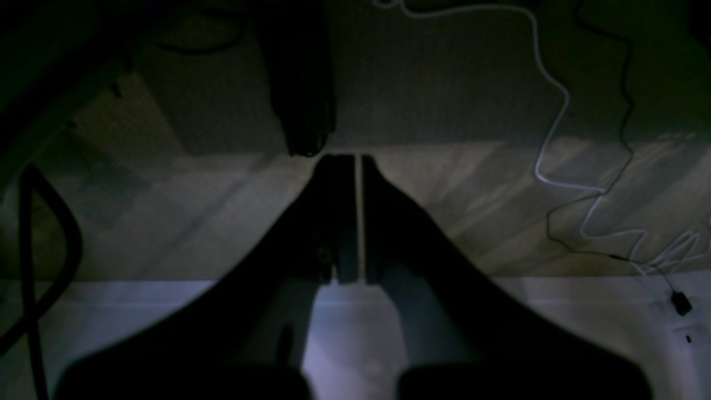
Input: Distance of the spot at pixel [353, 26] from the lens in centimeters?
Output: 51.6
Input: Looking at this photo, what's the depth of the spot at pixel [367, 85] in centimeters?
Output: 59.5
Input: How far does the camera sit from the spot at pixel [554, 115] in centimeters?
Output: 64.9
